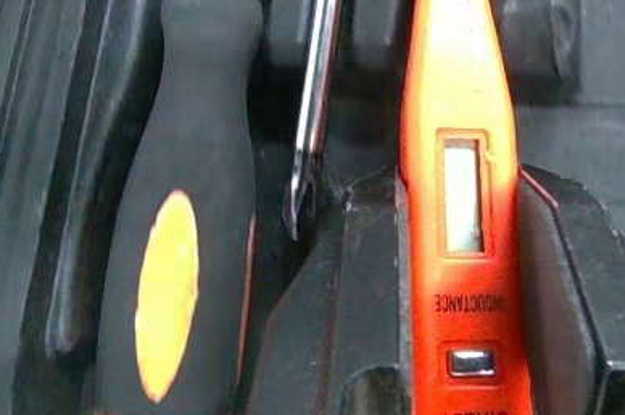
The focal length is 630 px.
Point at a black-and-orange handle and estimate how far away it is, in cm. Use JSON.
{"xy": [181, 314], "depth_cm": 9.3}
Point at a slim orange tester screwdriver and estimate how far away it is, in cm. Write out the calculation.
Location: (458, 201)
Opposite edges: (401, 157), (515, 154)
Apparent span = √((515 − 401)² + (157 − 154)²) = 114 px
Actual span ≈ 1.6 cm
Distance = focal length × actual span ÷ apparent span = 630 × 1.6 ÷ 114 = 8.8 cm
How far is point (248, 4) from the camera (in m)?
0.11
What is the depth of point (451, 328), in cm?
8.2
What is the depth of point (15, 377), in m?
0.09
